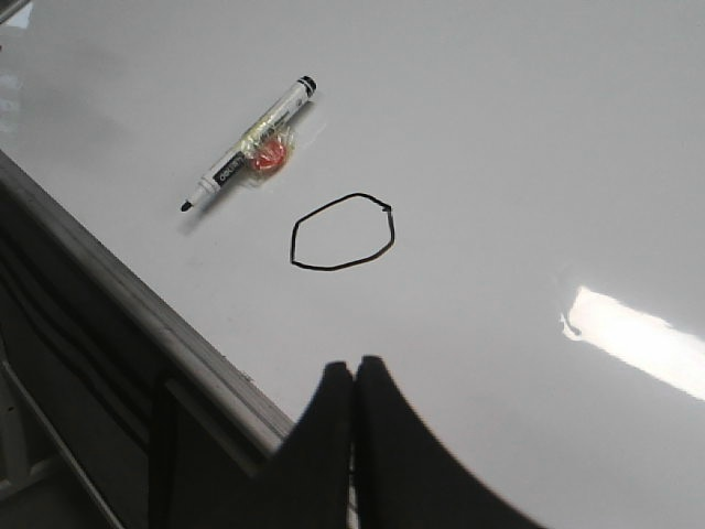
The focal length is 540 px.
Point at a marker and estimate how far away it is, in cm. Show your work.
Position in the image: (282, 110)
Edge pixels: (183, 211), (312, 79)
Span in pixels = √((312 - 183)² + (211 - 79)²) = 185 px
Actual span ≈ 13.9 cm
Depth = focal length × actual span / span in pixels = 540 × 13.9 / 185 = 40.6 cm
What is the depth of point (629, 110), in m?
0.346
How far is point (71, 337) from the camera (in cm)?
59.3
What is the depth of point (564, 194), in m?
0.333
